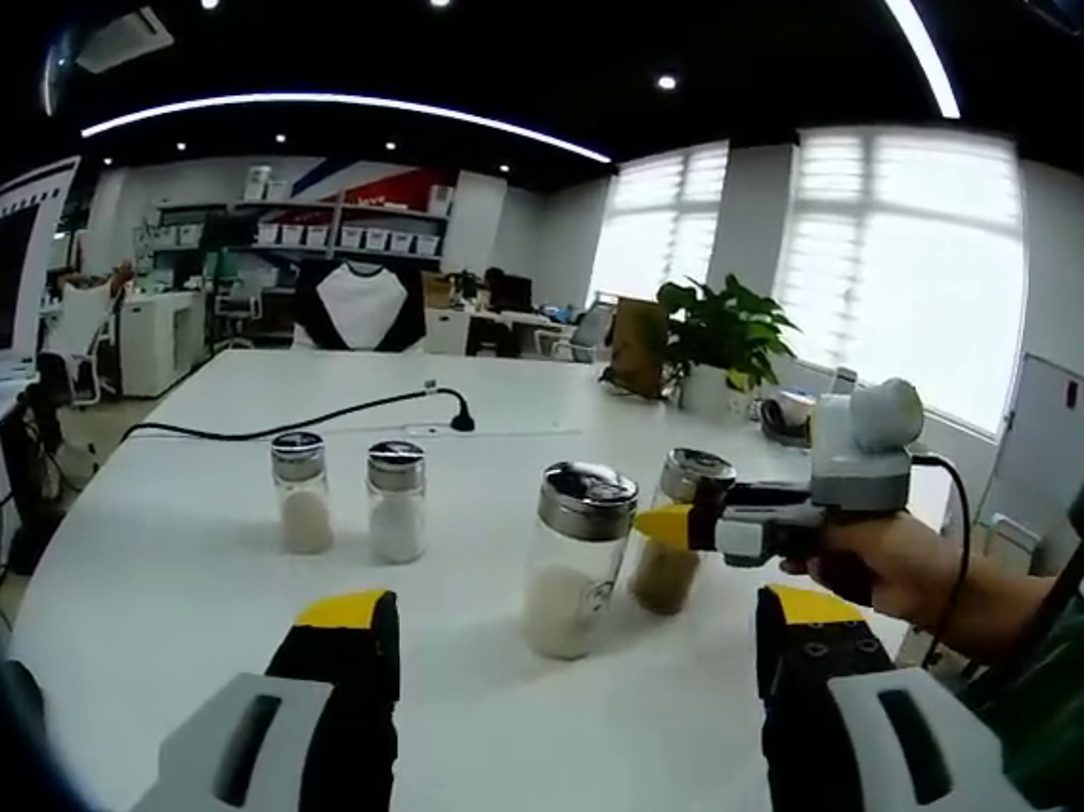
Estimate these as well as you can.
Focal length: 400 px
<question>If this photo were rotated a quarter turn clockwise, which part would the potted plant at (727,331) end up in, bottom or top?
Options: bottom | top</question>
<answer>bottom</answer>
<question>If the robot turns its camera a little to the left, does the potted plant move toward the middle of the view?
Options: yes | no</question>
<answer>no</answer>
